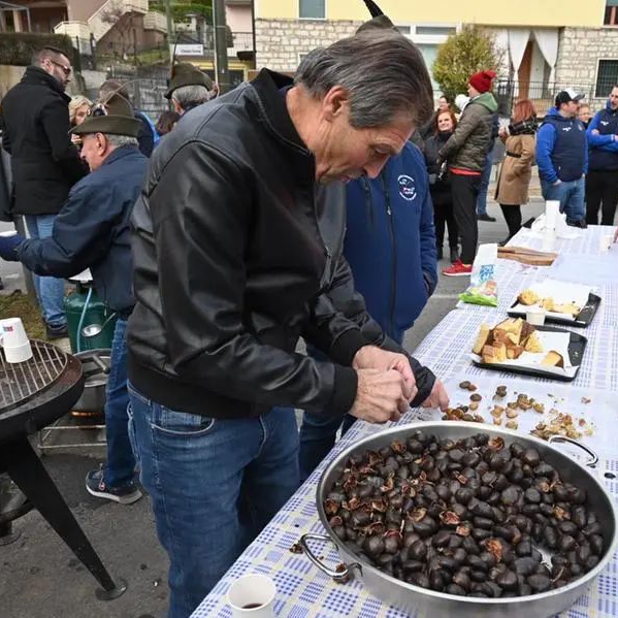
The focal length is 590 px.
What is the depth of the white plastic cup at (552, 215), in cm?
444.5
